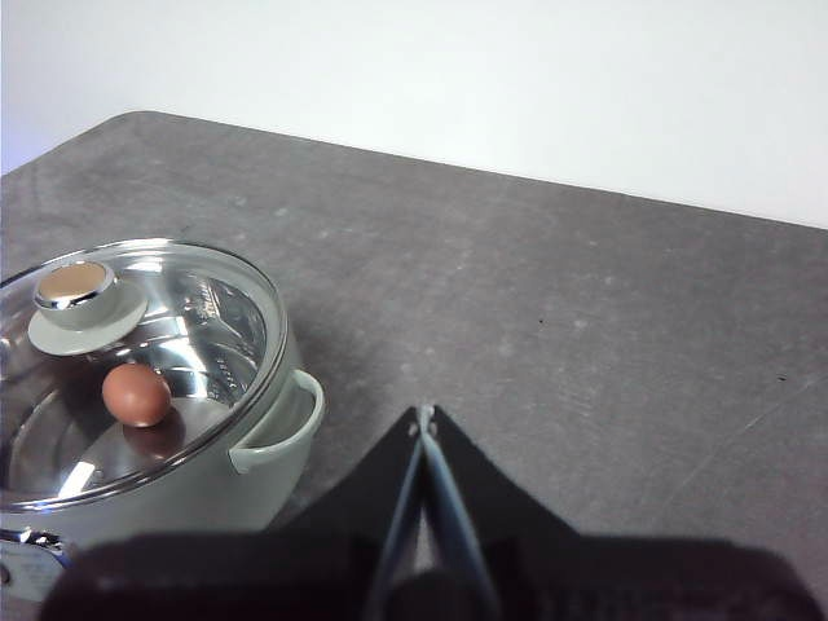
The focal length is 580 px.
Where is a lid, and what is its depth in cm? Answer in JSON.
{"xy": [208, 329], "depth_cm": 49.3}
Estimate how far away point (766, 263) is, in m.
0.671
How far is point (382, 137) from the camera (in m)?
0.885
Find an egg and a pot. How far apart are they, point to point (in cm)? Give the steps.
Egg: pixel (136, 393), depth ≈ 42.1 cm
Pot: pixel (183, 309), depth ≈ 48.7 cm
Gap in the image plane ≈ 6.1 cm
Depth gap = 48.7 - 42.1 = 6.6 cm
Total distance = √(gap in the image plane² + depth gap²) = √(6.1² + 6.6²) = 9.0 cm
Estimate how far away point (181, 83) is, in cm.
95.9
